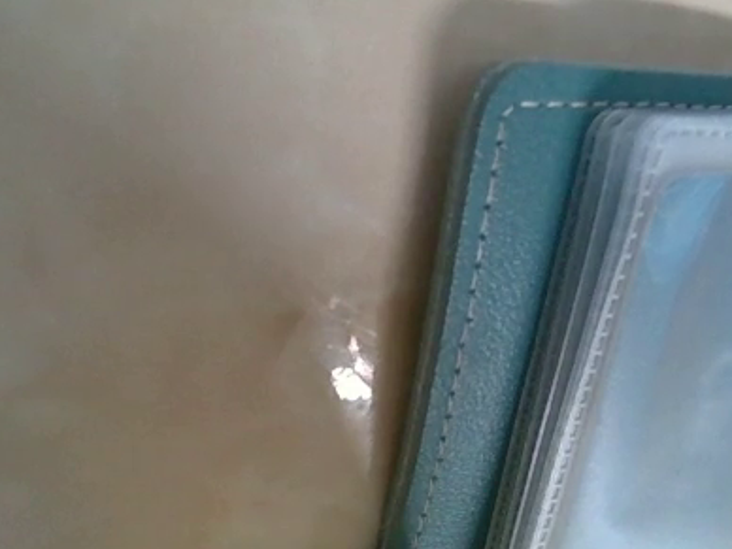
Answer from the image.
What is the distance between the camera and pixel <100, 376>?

around 63 millimeters

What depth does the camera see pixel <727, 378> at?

around 88 millimeters

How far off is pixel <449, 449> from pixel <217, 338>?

around 30 millimeters

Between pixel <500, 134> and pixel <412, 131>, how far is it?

around 8 millimeters

